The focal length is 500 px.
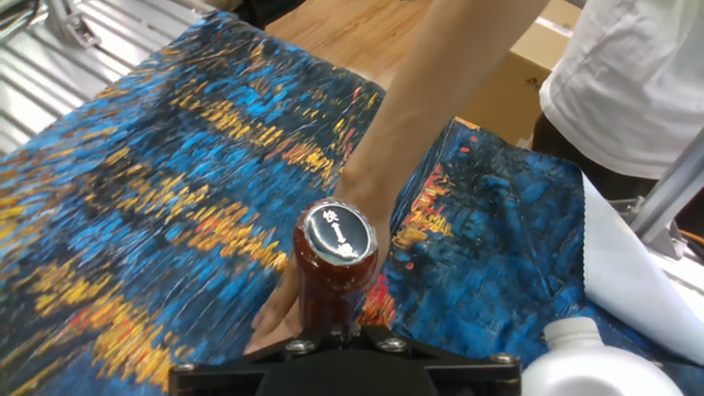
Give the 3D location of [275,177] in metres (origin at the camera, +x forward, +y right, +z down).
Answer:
(0.582, -0.094, -0.018)

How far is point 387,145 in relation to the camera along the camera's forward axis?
1.243ft

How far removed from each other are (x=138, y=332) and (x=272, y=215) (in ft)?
0.573

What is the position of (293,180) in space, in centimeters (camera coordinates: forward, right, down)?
(58.1, -7.3, -1.4)

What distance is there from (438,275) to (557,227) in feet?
0.524

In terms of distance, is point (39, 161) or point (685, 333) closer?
point (685, 333)

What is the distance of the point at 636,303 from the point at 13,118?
73.3 cm

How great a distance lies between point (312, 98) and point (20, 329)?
0.415 m

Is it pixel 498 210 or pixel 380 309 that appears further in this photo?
pixel 498 210

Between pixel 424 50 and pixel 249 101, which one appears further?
pixel 249 101

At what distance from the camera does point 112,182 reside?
22.13 inches

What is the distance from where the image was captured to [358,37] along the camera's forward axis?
6.737 ft

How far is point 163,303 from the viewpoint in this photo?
47.8cm

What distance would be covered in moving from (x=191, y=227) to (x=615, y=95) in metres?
0.510

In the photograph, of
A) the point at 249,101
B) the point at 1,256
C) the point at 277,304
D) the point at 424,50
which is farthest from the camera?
the point at 249,101

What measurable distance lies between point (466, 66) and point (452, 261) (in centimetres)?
23.4

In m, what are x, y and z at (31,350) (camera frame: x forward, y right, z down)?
(0.442, -0.288, 0.139)

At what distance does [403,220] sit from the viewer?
0.555 m

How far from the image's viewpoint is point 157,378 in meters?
0.433

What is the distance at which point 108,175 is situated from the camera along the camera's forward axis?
568 millimetres

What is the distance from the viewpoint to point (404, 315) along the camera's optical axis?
1.592 feet

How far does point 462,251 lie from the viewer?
0.533m

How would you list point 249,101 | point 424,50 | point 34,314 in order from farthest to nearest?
point 249,101, point 34,314, point 424,50
